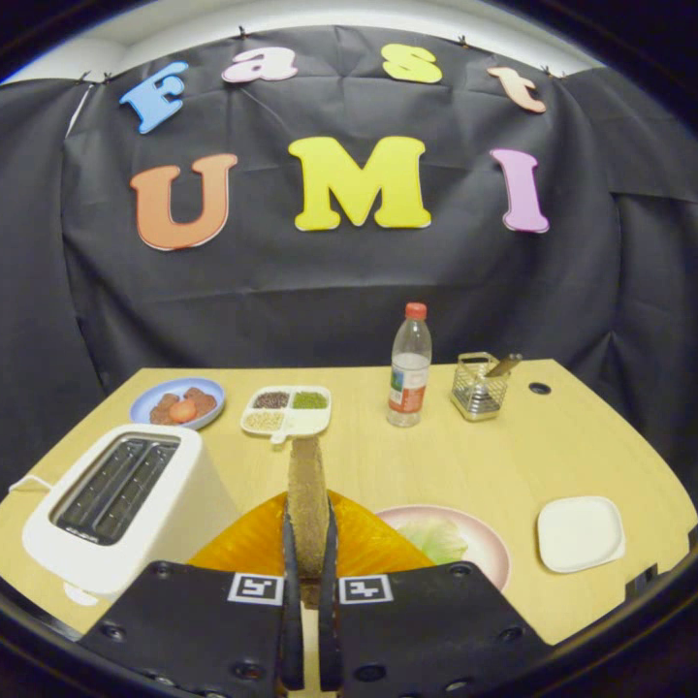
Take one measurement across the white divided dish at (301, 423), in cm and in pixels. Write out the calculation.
True size ≈ 16.1 cm
Opposite edges: (241, 415), (330, 415)
Size in pixels = 330 - 241 = 89 px
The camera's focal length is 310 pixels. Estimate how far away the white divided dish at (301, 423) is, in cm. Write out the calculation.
Distance from the camera = focal length · true size / size in pixels = 310 · 16.1 / 89 = 56.1 cm
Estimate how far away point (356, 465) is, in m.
0.432
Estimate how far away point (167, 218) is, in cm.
71.2
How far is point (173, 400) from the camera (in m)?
0.599
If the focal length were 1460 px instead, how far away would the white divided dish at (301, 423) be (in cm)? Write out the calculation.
Distance from the camera = focal length · true size / size in pixels = 1460 · 16.1 / 89 = 264.1 cm
